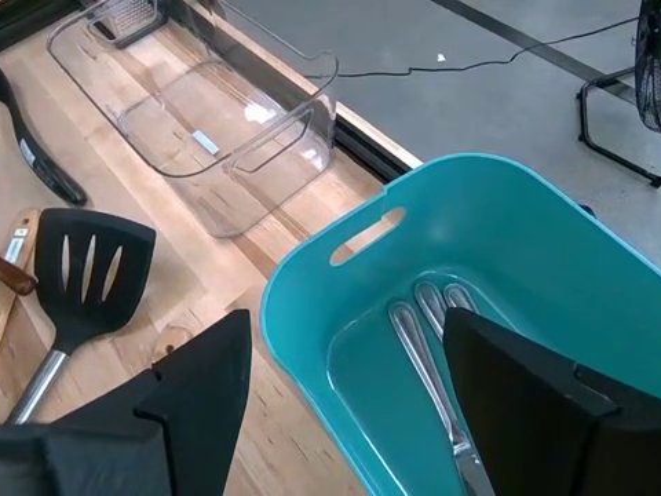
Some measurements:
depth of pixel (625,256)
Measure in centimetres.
Approx. 24.5 cm

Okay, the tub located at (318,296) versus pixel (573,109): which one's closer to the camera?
The tub located at (318,296)

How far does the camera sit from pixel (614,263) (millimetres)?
Approx. 254 mm

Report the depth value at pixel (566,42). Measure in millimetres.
Approx. 1760 mm

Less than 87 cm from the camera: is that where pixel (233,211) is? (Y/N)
Y

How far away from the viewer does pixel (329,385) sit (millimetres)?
Approx. 328 mm

